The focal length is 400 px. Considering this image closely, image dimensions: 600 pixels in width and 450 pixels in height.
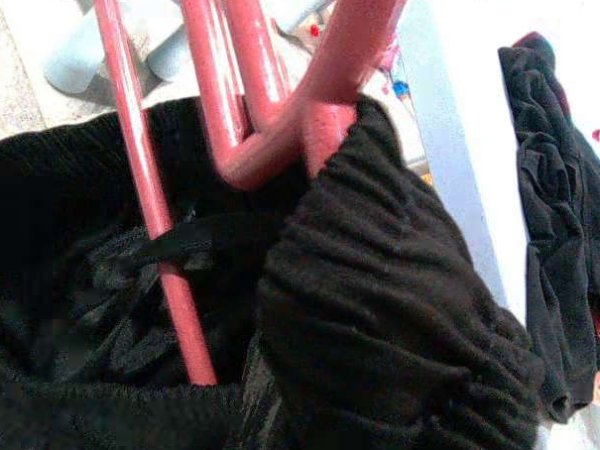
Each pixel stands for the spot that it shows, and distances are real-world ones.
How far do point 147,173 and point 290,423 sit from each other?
77mm

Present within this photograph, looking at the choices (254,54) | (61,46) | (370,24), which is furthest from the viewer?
(61,46)

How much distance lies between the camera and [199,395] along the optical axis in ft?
0.283

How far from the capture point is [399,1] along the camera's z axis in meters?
0.056

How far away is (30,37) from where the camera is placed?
31.57 inches

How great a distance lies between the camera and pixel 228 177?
0.086 m

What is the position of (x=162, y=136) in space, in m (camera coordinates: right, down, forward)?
(-0.040, -0.026, 0.116)

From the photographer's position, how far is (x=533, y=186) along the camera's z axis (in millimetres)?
450

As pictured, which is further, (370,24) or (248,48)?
(248,48)

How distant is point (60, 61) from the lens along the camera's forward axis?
2.579 feet

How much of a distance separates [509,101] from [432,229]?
543mm

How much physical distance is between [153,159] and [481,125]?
324mm

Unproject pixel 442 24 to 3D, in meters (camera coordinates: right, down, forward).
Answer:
(0.121, -0.170, 0.333)

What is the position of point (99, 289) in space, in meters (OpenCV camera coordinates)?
(-0.068, 0.022, 0.137)

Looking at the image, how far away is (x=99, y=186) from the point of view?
133 millimetres

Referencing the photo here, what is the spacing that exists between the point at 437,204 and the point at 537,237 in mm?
430

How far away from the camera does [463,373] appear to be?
5.8 cm

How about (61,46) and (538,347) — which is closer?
(538,347)

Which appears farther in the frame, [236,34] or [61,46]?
[61,46]

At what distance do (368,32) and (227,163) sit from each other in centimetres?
4.0

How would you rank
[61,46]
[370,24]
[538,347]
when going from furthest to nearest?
1. [61,46]
2. [538,347]
3. [370,24]

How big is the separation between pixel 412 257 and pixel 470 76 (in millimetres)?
352

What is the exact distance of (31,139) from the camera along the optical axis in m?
0.119
